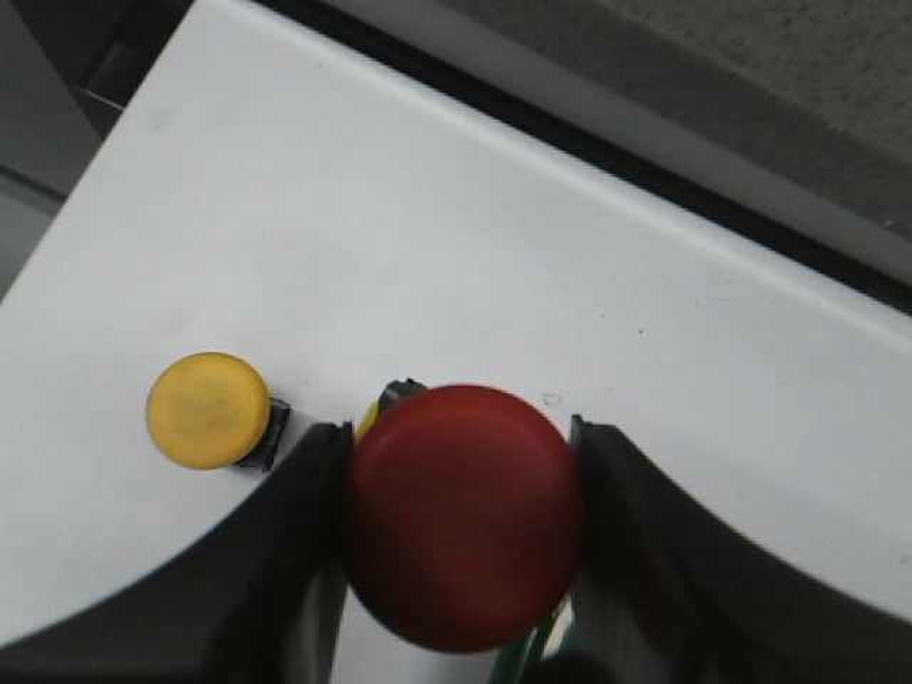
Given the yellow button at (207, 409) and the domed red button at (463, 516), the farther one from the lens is the yellow button.
